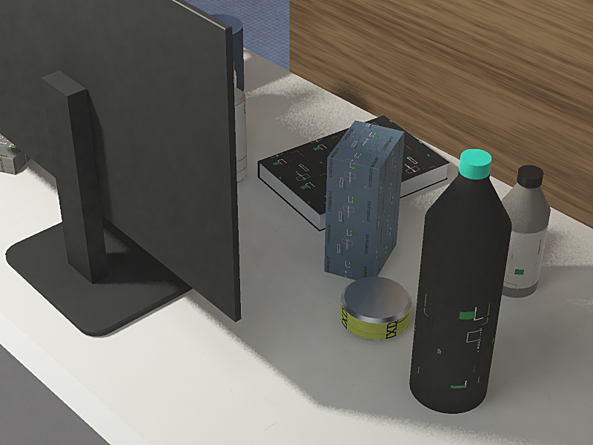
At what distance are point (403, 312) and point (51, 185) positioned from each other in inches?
22.22

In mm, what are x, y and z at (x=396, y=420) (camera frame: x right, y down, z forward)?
(110, 217, 1237)

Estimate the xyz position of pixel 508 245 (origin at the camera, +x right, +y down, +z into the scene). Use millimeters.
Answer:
(213, 23, 1134)

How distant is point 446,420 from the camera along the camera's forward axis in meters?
1.24

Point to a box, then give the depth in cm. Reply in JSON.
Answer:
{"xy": [362, 200], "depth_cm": 135.0}

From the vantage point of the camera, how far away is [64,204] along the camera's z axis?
136.7 centimetres

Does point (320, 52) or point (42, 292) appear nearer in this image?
point (42, 292)

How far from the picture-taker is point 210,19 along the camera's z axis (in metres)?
1.01

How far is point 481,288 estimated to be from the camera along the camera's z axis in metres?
1.14

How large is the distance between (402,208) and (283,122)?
277 mm

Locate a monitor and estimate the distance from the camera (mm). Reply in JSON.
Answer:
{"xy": [124, 153], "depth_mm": 1249}

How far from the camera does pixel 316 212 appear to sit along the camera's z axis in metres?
1.50

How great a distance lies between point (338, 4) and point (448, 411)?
37.64 inches

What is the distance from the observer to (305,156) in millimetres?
1603

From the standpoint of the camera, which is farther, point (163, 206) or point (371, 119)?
point (371, 119)

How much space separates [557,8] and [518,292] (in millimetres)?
481

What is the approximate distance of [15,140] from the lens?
4.846 ft

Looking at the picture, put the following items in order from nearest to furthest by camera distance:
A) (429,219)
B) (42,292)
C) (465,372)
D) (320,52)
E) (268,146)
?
(429,219)
(465,372)
(42,292)
(268,146)
(320,52)

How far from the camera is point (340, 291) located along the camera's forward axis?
141.0cm
